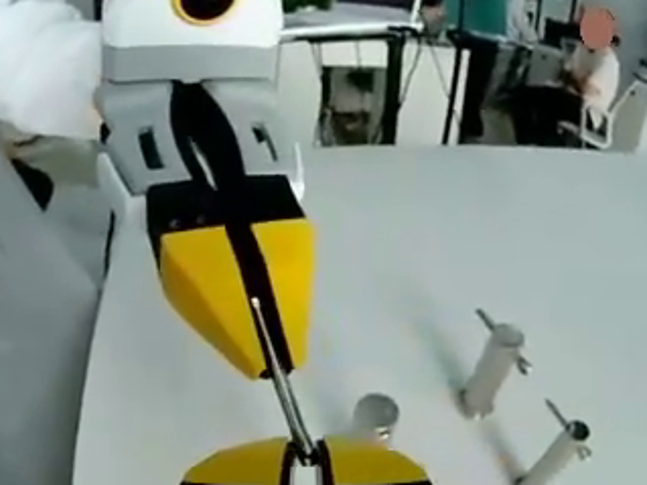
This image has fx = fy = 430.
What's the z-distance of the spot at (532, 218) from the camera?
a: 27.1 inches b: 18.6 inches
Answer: b
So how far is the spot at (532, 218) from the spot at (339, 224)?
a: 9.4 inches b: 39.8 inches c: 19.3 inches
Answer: a
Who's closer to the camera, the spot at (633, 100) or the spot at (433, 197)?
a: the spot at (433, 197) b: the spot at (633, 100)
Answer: a
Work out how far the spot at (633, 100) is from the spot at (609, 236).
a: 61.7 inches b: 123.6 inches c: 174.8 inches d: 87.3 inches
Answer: b
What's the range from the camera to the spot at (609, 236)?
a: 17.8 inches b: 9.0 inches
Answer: a
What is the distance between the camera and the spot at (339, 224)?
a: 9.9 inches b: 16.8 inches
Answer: b
